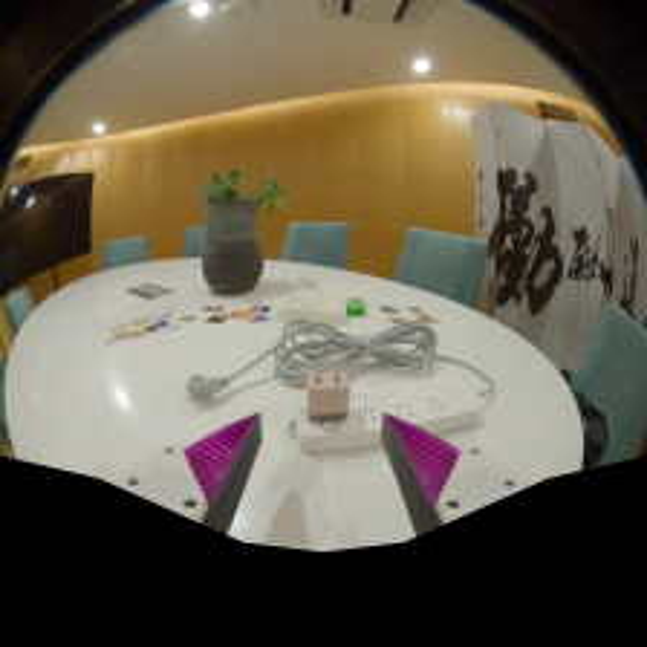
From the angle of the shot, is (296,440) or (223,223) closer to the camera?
(296,440)

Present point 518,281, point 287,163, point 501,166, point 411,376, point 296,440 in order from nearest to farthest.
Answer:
point 296,440, point 411,376, point 501,166, point 518,281, point 287,163

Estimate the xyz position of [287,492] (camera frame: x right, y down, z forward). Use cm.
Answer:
(-3.3, 15.4, 18.9)

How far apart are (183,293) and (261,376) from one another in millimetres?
575

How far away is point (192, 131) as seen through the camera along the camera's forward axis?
7.478 feet

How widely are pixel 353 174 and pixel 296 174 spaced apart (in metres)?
0.735

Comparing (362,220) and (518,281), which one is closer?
(518,281)

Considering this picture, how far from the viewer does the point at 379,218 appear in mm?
2434

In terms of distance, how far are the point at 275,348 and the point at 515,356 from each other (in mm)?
482

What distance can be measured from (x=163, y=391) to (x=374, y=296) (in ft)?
2.091

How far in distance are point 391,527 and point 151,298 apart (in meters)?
0.872

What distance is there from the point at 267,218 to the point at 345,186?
1.081 metres

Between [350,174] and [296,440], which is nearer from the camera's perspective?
[296,440]

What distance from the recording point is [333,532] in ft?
0.493

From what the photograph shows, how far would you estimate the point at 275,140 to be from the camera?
253.8cm

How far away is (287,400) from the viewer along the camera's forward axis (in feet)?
1.037

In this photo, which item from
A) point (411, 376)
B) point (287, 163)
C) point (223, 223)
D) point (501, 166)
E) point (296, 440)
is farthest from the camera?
point (287, 163)

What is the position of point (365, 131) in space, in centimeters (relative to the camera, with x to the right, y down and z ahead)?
(45.1, -207.4, 212.7)

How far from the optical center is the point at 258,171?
108.83 inches

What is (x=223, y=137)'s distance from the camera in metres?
2.480

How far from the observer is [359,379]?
1.190 feet

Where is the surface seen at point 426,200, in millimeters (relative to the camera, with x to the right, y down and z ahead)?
(995, -1186, 2113)

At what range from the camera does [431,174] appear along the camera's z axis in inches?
77.86
